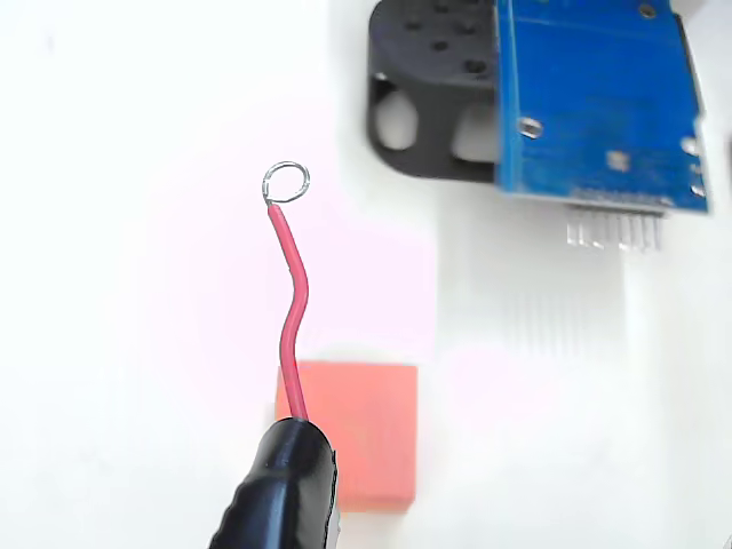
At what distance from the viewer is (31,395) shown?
0.332 metres

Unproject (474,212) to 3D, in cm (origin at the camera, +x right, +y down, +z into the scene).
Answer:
(4.1, -3.1, 37.3)

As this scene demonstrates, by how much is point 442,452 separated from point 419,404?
2.3cm

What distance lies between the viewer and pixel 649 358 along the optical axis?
1.125 ft

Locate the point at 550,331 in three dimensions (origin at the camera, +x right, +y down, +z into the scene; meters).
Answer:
(0.073, 0.024, 0.349)

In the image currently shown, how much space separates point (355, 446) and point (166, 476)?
0.318 ft

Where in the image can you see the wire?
(294, 320)

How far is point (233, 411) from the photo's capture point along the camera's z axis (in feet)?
1.089

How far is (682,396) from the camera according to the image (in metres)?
0.335

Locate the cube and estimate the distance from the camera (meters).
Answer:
(353, 428), 0.279 meters

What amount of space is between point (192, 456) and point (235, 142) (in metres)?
0.160

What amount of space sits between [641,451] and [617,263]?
0.302 ft

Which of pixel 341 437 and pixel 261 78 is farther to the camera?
pixel 261 78

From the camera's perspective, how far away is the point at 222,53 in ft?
1.359

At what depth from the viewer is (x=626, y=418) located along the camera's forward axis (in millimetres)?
331

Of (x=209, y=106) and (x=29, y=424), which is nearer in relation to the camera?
(x=29, y=424)

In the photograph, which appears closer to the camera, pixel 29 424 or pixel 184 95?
pixel 29 424

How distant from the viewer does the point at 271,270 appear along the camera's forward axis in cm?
36.0

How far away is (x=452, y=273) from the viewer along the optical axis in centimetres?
36.0
